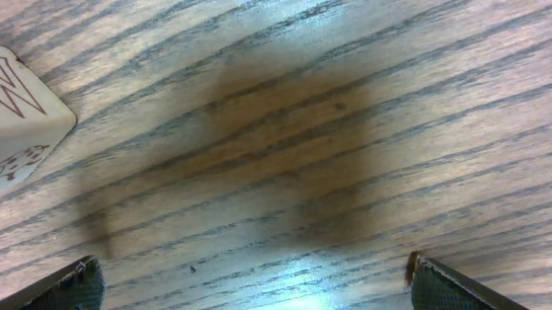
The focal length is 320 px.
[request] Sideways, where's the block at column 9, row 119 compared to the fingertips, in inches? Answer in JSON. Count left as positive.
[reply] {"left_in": 2.2}
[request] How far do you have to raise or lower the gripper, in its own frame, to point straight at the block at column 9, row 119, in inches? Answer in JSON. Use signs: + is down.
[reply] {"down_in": -1.9}
